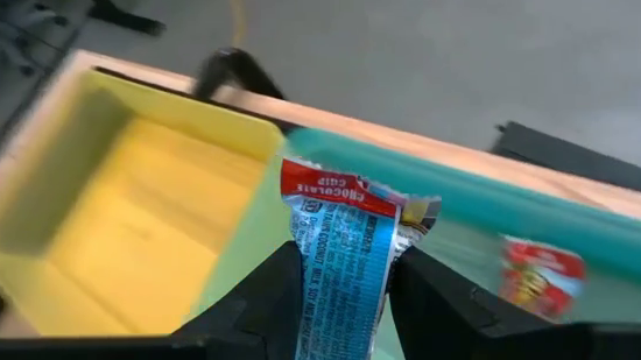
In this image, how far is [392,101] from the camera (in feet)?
4.121

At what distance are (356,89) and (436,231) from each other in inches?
45.01

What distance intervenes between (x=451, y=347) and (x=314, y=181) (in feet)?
0.184

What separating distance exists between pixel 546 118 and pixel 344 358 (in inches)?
45.97

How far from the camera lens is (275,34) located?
1581mm

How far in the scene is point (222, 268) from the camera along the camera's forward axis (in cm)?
21.2

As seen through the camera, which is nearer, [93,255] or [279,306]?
[279,306]

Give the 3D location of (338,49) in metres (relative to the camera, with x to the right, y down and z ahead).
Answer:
(0.066, -0.486, 1.427)

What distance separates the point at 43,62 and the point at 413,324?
8.928 feet

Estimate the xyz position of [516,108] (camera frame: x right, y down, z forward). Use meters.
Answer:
(0.564, -0.204, 1.106)

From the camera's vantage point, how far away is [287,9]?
1618 millimetres

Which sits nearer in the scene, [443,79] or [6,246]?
[6,246]

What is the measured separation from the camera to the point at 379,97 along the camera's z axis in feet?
4.201

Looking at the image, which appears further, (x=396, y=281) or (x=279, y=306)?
(x=396, y=281)

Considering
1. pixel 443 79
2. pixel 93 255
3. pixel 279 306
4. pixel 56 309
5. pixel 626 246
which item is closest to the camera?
pixel 279 306

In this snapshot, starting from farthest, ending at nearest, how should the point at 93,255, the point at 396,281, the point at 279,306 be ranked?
the point at 93,255
the point at 396,281
the point at 279,306

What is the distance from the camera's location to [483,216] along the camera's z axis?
0.222 meters

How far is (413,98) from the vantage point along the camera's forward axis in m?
1.236

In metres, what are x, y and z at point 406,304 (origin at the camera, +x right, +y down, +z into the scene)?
(0.020, 0.028, 0.086)

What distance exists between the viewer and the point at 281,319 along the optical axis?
69 mm

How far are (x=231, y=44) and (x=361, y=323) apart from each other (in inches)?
67.94

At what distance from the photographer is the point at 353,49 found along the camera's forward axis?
55.21 inches

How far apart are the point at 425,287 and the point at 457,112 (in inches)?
46.37
